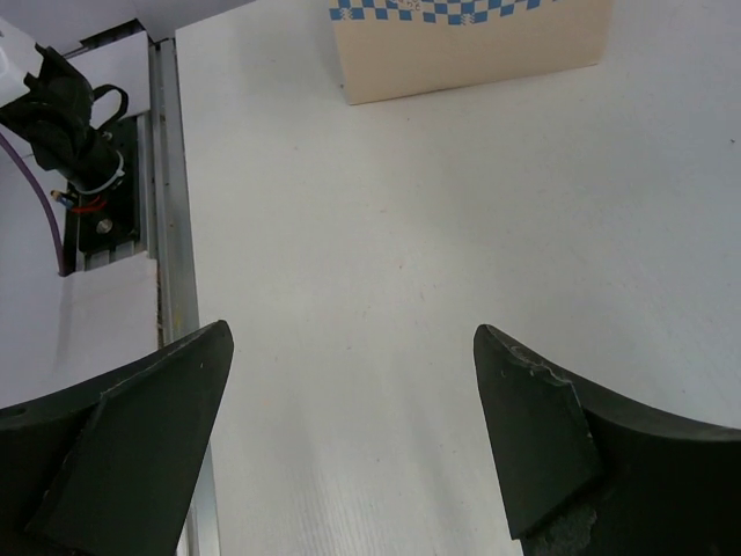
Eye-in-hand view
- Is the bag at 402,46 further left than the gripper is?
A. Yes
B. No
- B. No
